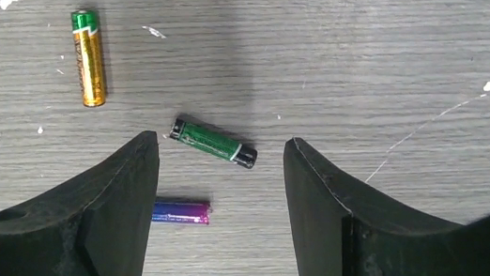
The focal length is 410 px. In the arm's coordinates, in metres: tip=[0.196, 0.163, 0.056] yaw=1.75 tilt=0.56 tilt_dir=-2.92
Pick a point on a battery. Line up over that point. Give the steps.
Battery: pixel (189, 133)
Going straight down, the gripper lands at: (224, 104)
Error right in the picture ≈ -0.017 m
Error up in the picture ≈ -0.013 m
Picture right, in the arm's axes = (cos(yaw), sin(yaw)) = (cos(1.75), sin(1.75)) = (-0.178, 0.984)
Picture up, in the arm's axes = (-sin(yaw), cos(yaw)) = (-0.984, -0.178)
Move = error right * picture right + error up * picture up = -0.017 * (-0.178, 0.984) + (-0.013) * (-0.984, -0.178) = (0.016, -0.014) m
New position = tip + move = (0.196, 0.163) + (0.016, -0.014) = (0.212, 0.149) m
Distance to move = sqrt(0.016^2 + (-0.014)^2) = 0.021 m
Lined up already (within 0.02 m)? 0.021 >= 0.02, so no
